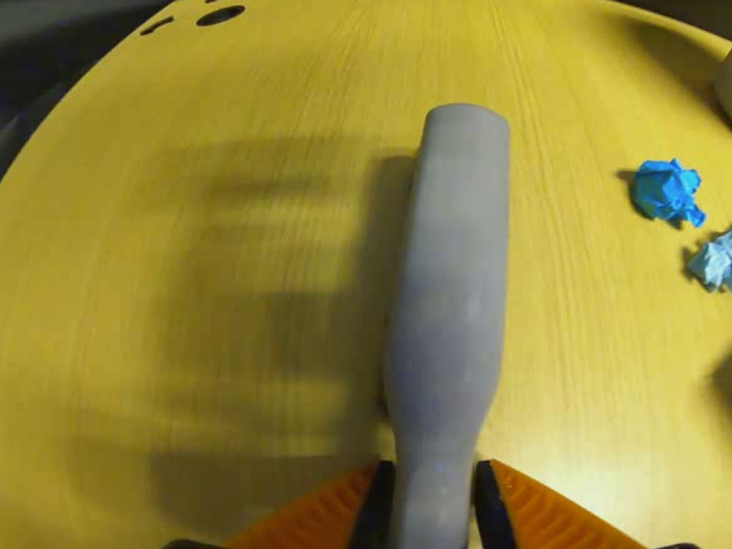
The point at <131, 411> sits 0.17 m from the camera.
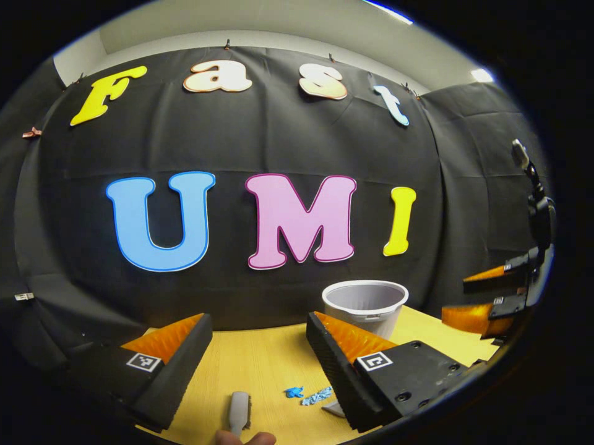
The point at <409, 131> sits 0.69 m from the camera.
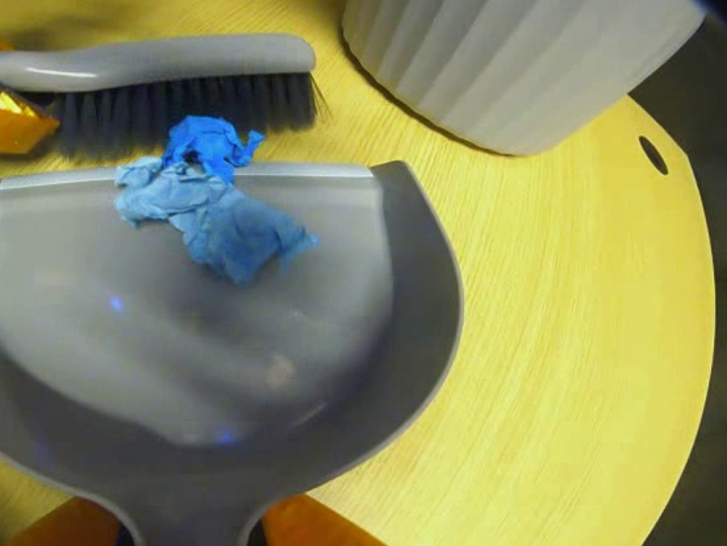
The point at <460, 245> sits 0.22 m from the camera.
